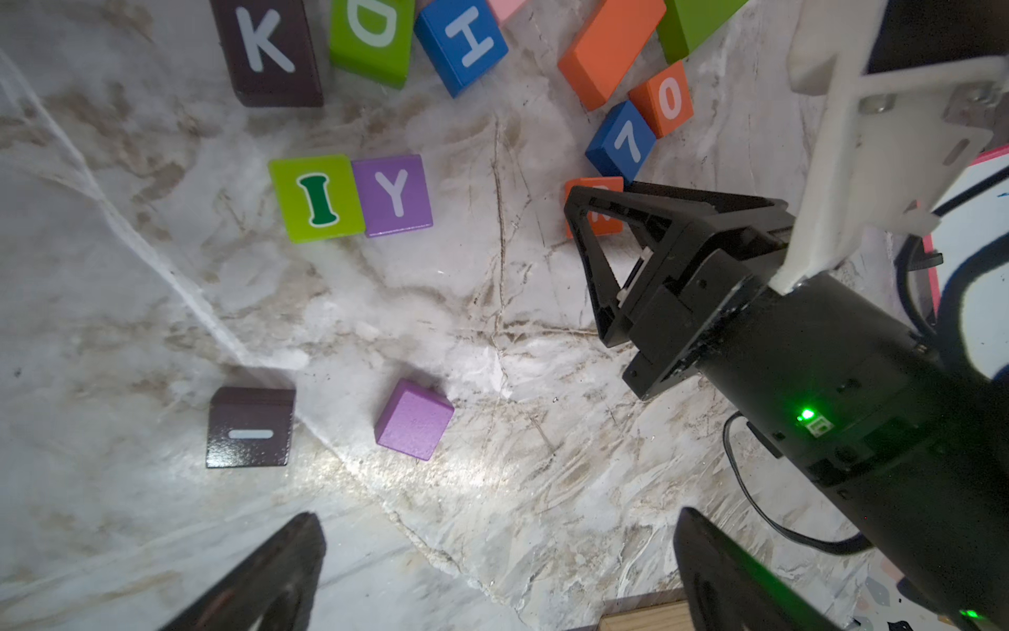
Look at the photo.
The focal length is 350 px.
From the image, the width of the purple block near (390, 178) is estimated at one inch.
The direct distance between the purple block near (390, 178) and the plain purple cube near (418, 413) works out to four inches.
